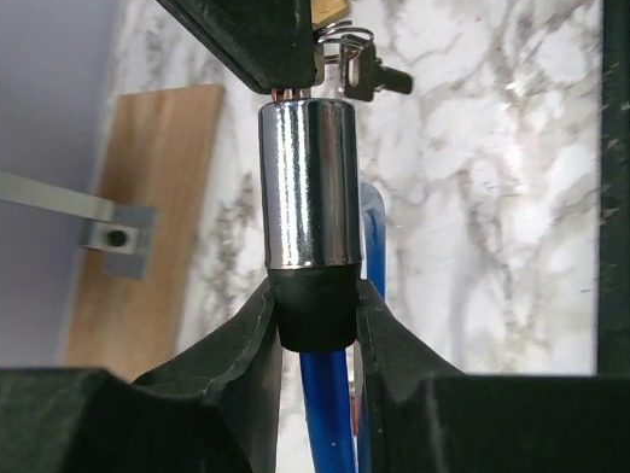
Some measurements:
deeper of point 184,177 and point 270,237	point 184,177
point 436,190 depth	44.6 cm
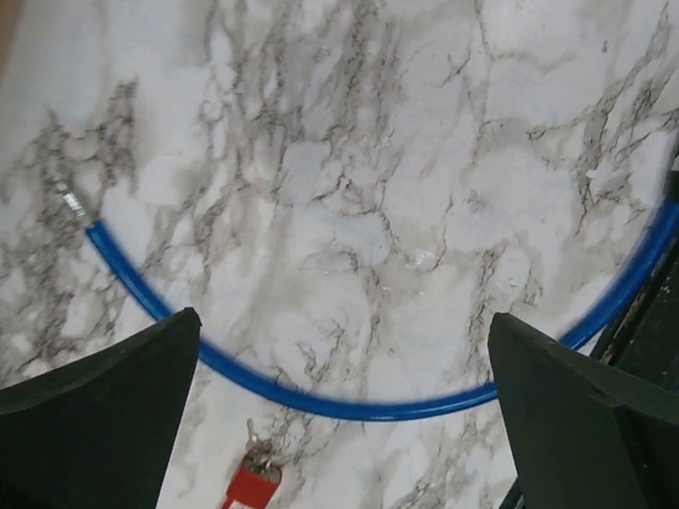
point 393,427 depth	37.8 cm
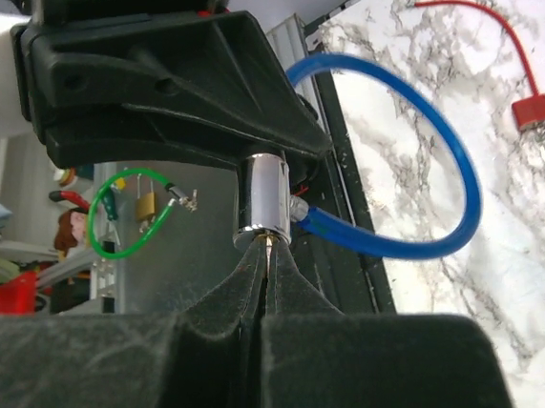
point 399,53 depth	51.6 cm
